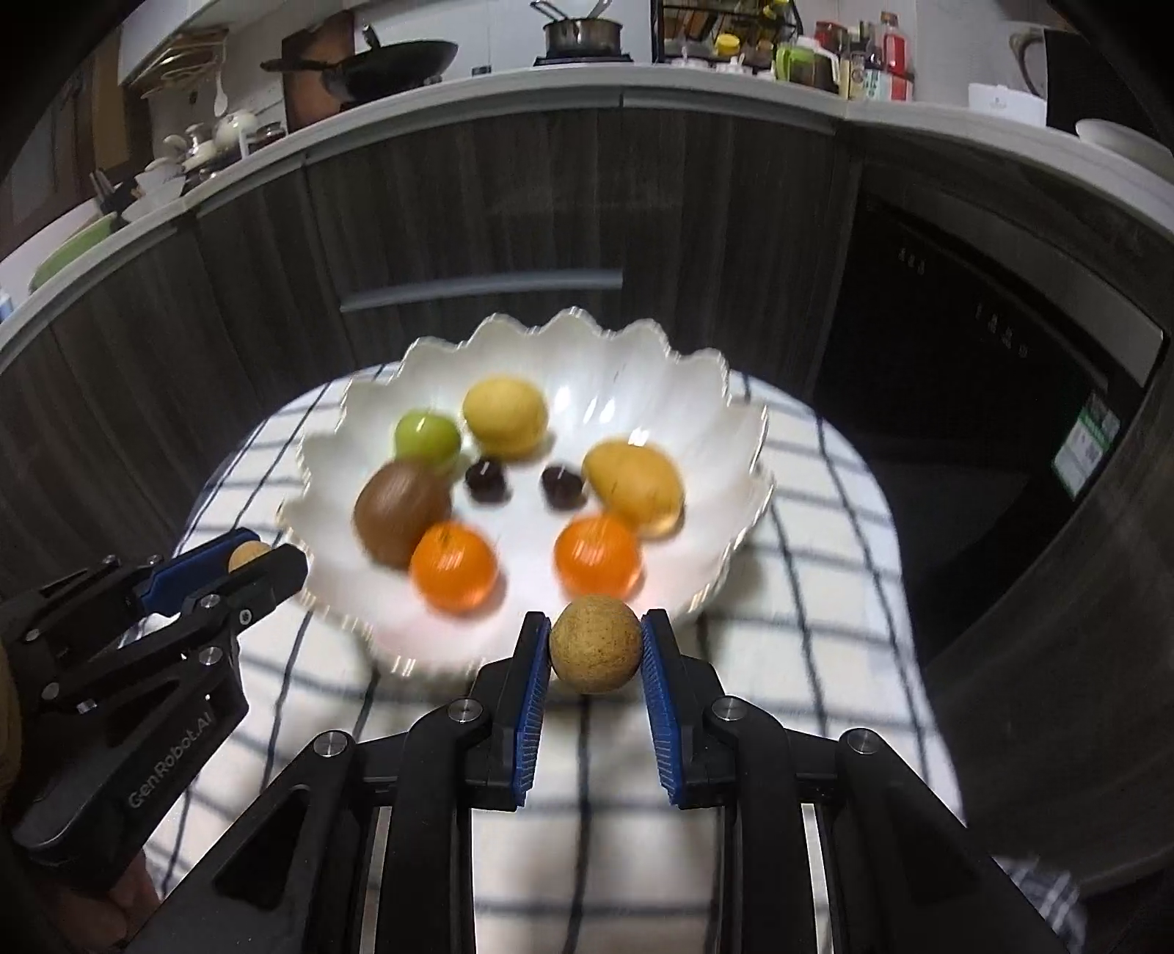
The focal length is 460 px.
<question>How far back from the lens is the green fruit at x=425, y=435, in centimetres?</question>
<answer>approx. 27.9 centimetres</answer>
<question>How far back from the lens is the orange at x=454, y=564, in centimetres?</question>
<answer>approx. 22.0 centimetres</answer>
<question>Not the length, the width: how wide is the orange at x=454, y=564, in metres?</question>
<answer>approx. 0.046 metres</answer>
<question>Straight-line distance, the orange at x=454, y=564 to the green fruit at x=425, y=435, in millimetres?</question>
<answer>approx. 103 millimetres</answer>
